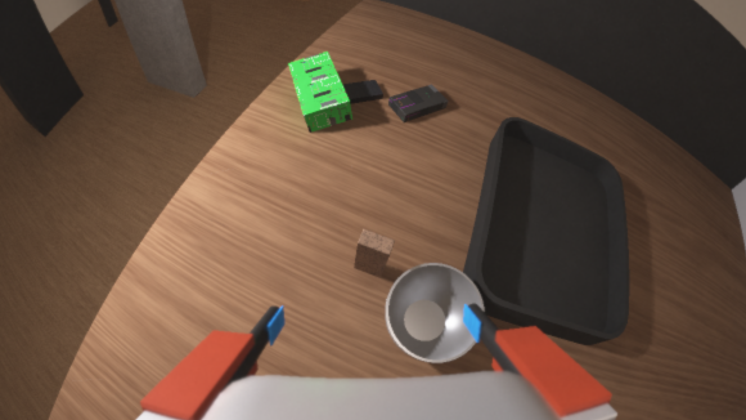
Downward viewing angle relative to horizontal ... 60°
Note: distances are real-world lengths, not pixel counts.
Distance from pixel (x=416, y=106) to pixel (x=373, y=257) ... 12 in
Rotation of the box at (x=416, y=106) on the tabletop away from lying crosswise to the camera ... 31°
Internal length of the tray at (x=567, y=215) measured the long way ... 13 in
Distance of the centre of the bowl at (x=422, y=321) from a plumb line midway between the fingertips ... 4 in
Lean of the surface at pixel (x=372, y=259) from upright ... 0°
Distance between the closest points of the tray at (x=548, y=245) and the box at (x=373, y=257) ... 4 in
